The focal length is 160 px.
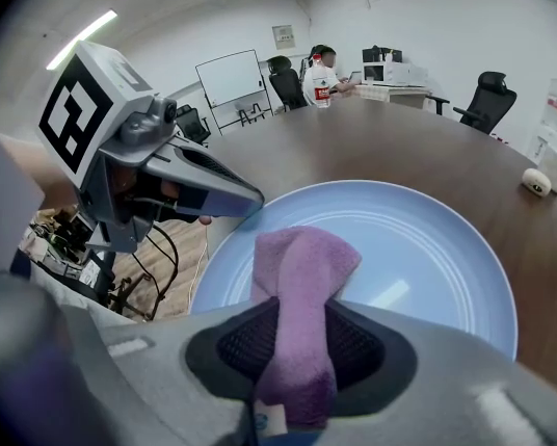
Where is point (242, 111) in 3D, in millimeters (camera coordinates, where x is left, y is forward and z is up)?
(770, 2780, 2221)

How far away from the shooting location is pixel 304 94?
153.4cm

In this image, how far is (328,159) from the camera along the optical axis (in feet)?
0.87

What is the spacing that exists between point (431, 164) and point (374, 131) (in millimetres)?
183

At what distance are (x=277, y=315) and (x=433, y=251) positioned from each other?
0.487 ft

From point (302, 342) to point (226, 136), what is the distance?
0.74 meters

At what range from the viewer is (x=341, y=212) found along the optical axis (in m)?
0.16

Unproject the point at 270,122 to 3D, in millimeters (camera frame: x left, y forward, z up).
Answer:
(41, 596, 421)

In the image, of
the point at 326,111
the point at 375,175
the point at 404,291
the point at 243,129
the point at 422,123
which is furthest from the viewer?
the point at 243,129

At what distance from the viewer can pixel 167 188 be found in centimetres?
10.6

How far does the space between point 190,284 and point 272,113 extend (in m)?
3.74

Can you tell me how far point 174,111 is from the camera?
125mm

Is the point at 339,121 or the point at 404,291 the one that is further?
the point at 339,121

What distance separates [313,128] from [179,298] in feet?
4.56

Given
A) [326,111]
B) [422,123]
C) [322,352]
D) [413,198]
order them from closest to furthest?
[322,352]
[413,198]
[422,123]
[326,111]

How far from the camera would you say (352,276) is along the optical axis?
0.12 metres

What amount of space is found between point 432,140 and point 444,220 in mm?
292

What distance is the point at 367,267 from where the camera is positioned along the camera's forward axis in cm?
12.4

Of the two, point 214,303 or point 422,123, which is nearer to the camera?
point 214,303

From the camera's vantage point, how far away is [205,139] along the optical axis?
294.7 cm

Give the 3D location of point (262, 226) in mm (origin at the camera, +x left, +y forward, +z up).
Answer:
(17, 165, -3)

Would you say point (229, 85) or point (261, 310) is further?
point (229, 85)

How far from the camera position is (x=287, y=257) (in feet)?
0.37
